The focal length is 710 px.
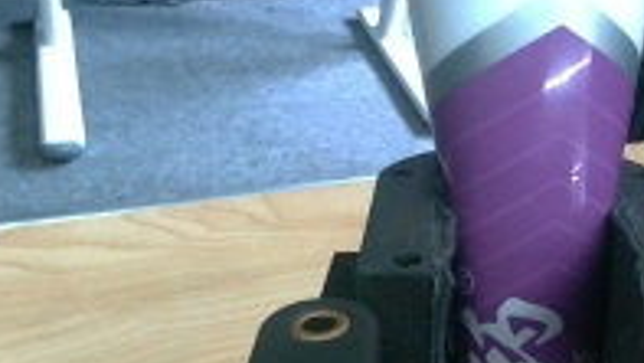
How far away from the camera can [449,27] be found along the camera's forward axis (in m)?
0.073

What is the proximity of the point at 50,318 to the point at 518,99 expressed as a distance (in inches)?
11.20

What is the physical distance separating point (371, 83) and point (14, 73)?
73.3cm

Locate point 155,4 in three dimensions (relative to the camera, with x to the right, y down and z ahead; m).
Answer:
(-0.394, -0.432, 1.843)

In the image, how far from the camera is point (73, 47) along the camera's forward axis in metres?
1.642

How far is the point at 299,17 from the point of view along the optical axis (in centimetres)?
189.3

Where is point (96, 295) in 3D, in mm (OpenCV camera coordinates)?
(-95, 50, 328)

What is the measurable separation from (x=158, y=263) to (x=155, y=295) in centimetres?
2.0

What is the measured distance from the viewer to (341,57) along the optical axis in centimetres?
176.1

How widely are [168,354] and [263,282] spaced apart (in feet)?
0.184

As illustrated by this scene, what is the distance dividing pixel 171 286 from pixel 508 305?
27.5 cm

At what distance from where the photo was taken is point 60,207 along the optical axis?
126.2 cm

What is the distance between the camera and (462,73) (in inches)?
2.91

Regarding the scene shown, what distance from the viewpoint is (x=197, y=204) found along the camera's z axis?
15.06 inches

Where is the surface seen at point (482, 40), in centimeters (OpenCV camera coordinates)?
(1.7, -1.5, 7.2)

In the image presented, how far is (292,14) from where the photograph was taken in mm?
1897

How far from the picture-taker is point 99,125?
56.69 inches
